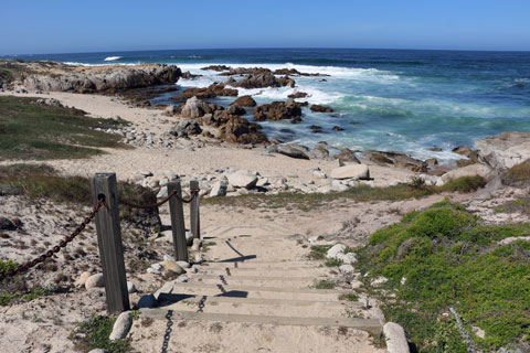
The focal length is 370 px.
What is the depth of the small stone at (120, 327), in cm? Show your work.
Edge pixels: (128, 310), (115, 340)
Physical span ≈ 35.5 cm
Span in the image = √((128 - 115)² + (340 - 310)²) = 33 px
Distance = focal length · physical span / span in the image = 370 · 35.5 / 33 = 398.0 cm
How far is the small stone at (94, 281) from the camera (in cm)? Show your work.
Edge pixels: (84, 283), (104, 280)
Physical span ≈ 26.6 cm
Span in the image = √((104 - 84)² + (283 - 280)²) = 20 px
Distance = focal length · physical span / span in the image = 370 · 26.6 / 20 = 492.1 cm
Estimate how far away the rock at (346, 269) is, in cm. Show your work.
Edge pixels: (338, 268), (354, 268)
Physical span ≈ 26.9 cm
Span in the image = 354 - 338 = 16 px
Distance = focal length · physical span / span in the image = 370 · 26.9 / 16 = 622.1 cm
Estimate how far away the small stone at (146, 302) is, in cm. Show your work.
Edge pixels: (137, 302), (157, 302)
Physical span ≈ 24.6 cm
Span in the image = 157 - 137 = 20 px
Distance = focal length · physical span / span in the image = 370 · 24.6 / 20 = 455.1 cm
